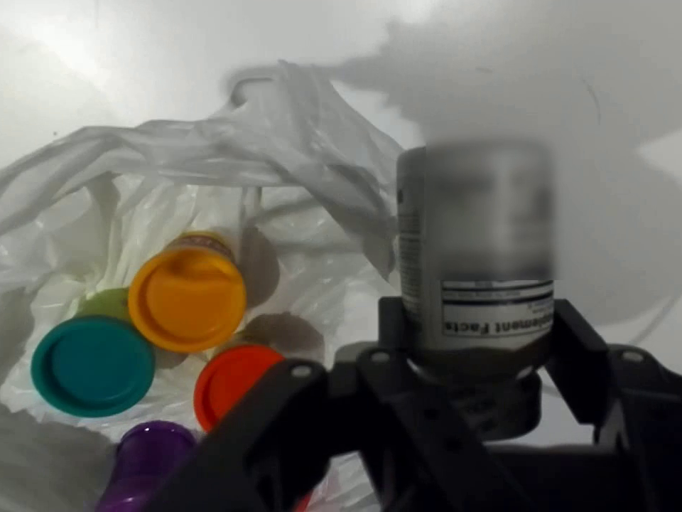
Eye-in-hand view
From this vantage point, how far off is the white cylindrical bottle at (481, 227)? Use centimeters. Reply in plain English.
From the viewpoint of this photo, the white cylindrical bottle at (481, 227) is 13.4 cm away.
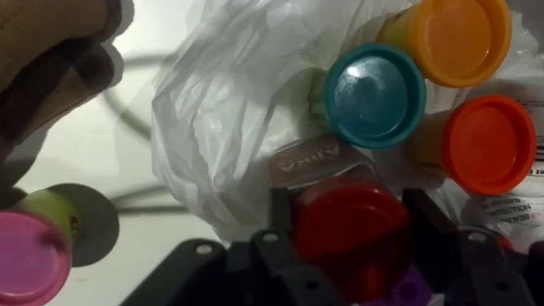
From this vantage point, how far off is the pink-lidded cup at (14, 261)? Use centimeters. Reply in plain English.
From the viewpoint of this photo, the pink-lidded cup at (14, 261) is 20.8 cm away.
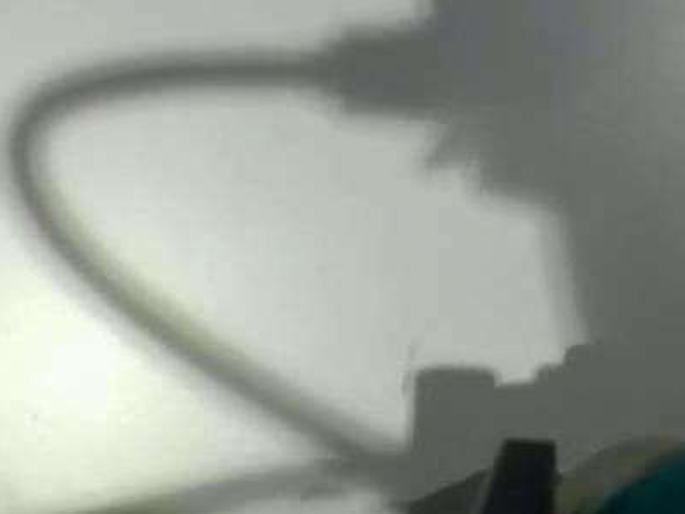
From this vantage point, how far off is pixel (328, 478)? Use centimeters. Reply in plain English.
From the viewpoint of this photo, pixel (328, 478) is 23.3 cm away.
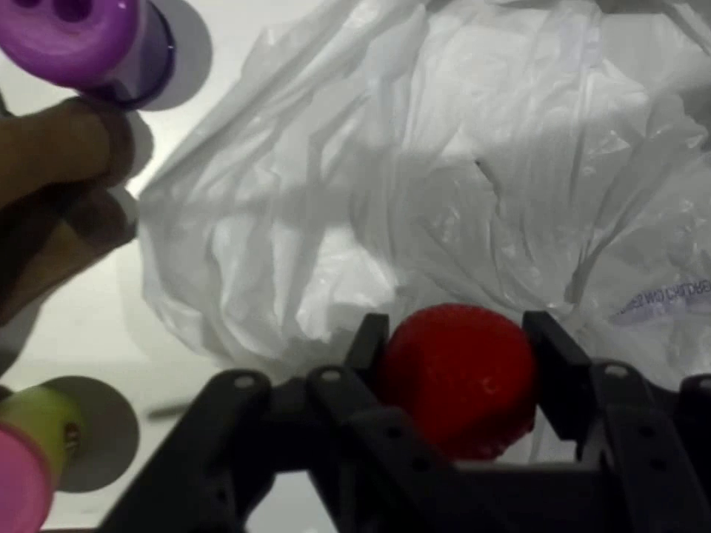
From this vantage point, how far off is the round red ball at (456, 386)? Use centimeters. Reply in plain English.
From the viewpoint of this photo, the round red ball at (456, 386) is 13.3 cm away.
